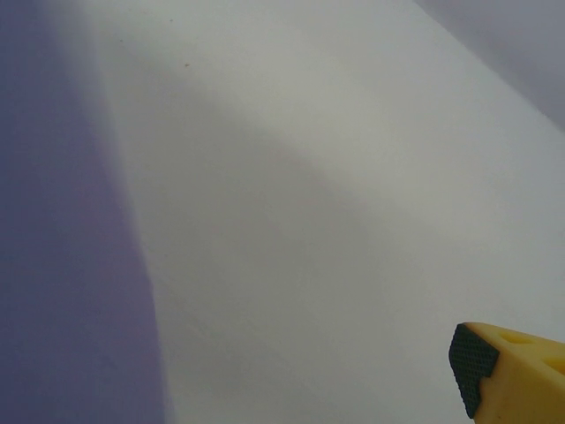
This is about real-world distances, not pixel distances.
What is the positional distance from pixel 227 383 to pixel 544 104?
1.578 ft

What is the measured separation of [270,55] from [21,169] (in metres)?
0.201

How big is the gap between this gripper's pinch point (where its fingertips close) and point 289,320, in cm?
12.6

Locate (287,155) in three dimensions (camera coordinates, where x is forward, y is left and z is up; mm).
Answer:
(260, -2, 42)

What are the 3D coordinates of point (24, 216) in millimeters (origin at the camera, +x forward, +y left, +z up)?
(184, 140, -3)

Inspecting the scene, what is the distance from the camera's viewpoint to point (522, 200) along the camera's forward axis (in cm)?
34.2

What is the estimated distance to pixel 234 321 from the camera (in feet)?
0.667

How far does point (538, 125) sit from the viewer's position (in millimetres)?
404

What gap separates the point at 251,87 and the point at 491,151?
0.255m

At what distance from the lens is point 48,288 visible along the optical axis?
0.580 ft

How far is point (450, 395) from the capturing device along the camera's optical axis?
9.26 inches

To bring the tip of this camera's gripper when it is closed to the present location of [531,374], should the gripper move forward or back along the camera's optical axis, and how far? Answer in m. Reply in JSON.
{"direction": "back", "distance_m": 0.028}

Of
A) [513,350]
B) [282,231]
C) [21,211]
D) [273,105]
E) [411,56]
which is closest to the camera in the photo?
[513,350]

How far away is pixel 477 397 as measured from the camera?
0.083 meters

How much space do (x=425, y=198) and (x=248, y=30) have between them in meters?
0.208

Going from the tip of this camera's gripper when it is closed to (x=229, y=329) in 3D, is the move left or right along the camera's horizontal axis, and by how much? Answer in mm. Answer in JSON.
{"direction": "left", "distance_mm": 33}

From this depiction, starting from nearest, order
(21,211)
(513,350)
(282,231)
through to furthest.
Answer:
(513,350)
(21,211)
(282,231)

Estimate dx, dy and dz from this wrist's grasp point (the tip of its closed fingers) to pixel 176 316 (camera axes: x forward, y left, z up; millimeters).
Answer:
(100, 62, -24)

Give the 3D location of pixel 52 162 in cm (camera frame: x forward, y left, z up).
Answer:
(19.9, 13.5, 2.8)

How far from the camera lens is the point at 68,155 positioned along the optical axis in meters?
0.204

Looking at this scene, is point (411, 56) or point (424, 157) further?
point (411, 56)

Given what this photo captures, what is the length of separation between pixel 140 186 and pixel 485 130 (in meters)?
0.344

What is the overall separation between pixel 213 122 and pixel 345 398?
0.203m

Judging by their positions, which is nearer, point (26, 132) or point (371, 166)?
point (26, 132)

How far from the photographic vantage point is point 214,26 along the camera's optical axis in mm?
281

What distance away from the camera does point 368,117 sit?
307 millimetres

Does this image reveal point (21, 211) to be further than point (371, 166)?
No
